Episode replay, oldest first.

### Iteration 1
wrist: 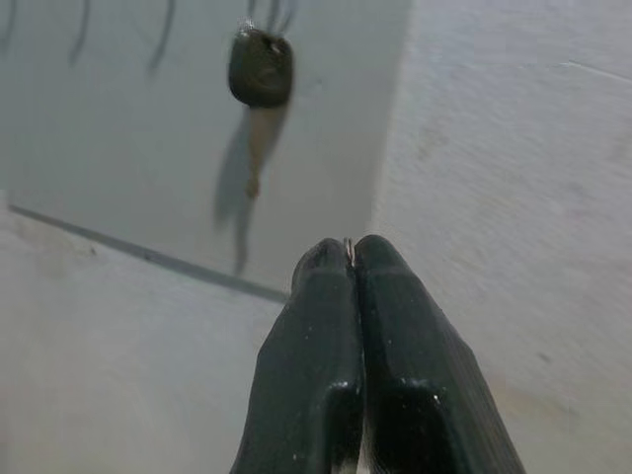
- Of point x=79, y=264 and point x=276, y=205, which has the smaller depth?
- It looks like point x=276, y=205 is nearer.
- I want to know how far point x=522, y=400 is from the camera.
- Depth: 203 mm.
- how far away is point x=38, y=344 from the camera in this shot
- It's about 352 mm away.

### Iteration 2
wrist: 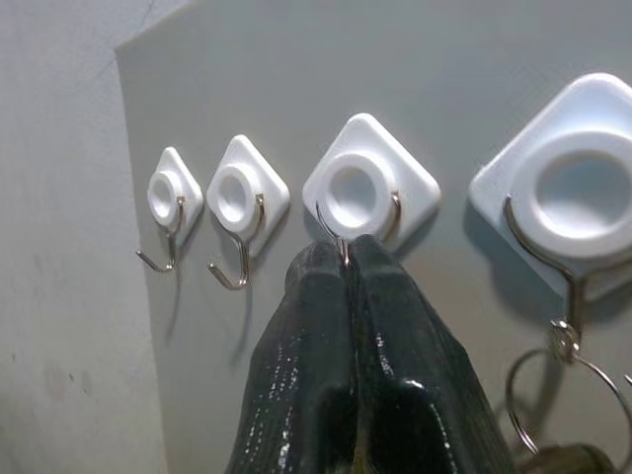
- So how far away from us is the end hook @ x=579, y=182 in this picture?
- Around 90 mm.
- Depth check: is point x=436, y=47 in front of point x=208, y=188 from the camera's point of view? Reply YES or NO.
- YES.
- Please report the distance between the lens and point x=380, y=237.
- It's roughly 129 mm from the lens.
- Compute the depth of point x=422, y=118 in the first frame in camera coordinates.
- About 180 mm from the camera.

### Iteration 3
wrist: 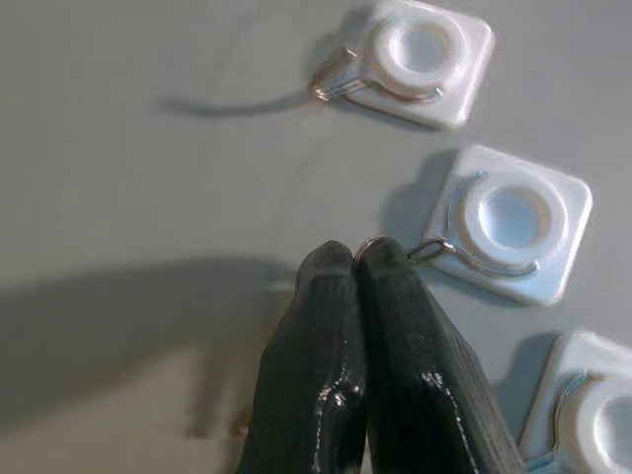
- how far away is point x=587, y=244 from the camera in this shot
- Maybe 124 mm.
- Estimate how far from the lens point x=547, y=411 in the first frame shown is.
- Somewhere near 200 mm.
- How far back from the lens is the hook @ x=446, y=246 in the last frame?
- 123 mm or so.
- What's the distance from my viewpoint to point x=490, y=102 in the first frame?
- Roughly 169 mm from the viewpoint.
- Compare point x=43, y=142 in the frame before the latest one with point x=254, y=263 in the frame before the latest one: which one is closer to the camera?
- Point x=254, y=263 in the frame before the latest one is nearer.
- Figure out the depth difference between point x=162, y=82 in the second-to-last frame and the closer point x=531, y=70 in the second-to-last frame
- I'd say 112 mm.
